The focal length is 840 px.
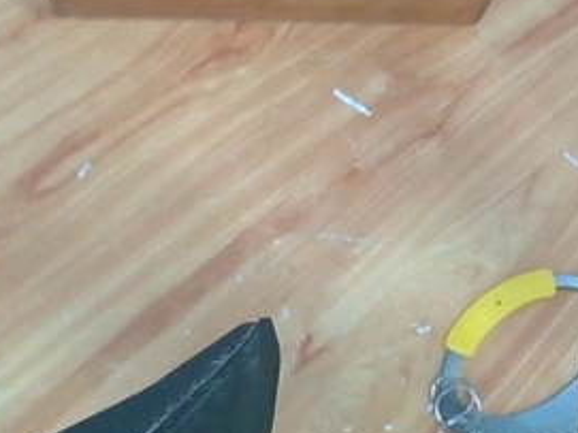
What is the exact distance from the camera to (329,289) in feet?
1.47

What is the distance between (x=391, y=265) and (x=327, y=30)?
159 millimetres

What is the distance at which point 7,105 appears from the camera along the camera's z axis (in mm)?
467

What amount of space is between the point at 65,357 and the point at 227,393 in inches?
12.30

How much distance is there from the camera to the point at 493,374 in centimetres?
43.8

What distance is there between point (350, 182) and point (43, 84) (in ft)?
0.57

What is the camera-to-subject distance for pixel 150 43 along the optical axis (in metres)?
0.50

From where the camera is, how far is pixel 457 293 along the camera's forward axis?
1.499 feet

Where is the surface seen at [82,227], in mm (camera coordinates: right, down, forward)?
(-102, 6, 442)

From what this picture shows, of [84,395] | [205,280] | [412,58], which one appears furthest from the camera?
[412,58]

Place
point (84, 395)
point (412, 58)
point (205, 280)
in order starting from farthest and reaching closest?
point (412, 58) → point (205, 280) → point (84, 395)

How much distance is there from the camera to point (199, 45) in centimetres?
50.3

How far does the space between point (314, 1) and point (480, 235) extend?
172 millimetres

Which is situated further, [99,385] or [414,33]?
[414,33]

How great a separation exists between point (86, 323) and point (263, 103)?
6.30 inches

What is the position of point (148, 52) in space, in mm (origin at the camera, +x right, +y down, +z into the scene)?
(-78, -93, 495)

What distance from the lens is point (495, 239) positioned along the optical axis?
476 mm

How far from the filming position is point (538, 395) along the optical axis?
1.430ft

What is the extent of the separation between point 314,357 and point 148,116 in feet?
0.53

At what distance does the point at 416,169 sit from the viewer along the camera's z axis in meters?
0.49

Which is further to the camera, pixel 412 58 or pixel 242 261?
pixel 412 58

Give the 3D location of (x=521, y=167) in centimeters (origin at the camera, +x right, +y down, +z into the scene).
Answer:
(14.3, -3.1, 50.2)
